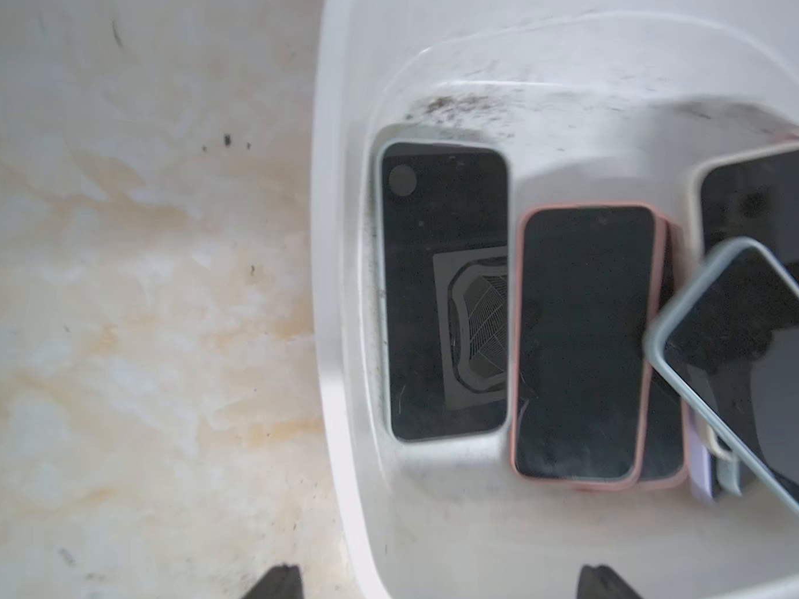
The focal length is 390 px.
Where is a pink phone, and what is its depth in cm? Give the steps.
Pixel: (589, 253)
Edges: (566, 482), (594, 205)
Size in pixels = sqrt((594 - 566)^2 + (482 - 205)^2) = 278 px
Actual size ≈ 14.6 cm
Distance from the camera = focal length * actual size / size in pixels = 390 * 14.6 / 278 = 20.5 cm
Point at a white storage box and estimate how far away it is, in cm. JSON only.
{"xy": [547, 74], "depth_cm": 20.4}
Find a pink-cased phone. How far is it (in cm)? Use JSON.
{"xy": [559, 212], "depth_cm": 20.2}
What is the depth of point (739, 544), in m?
0.218
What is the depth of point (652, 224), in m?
0.203
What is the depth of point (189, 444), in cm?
19.7
